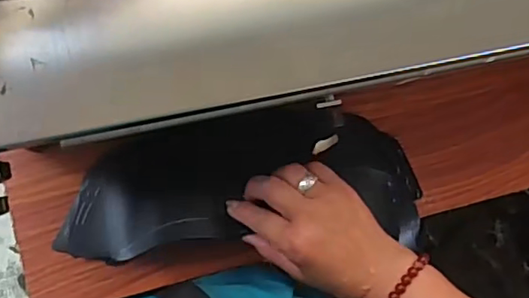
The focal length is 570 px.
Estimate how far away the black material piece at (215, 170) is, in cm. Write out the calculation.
Edges: (69, 212), (421, 193)
Real span: about 32.6 cm
Span in the image = sqrt((421 - 69)^2 + (212 - 193)^2) = 353 px
Distance from the camera = focal length * real span / span in the image = 570 * 32.6 / 353 = 52.6 cm
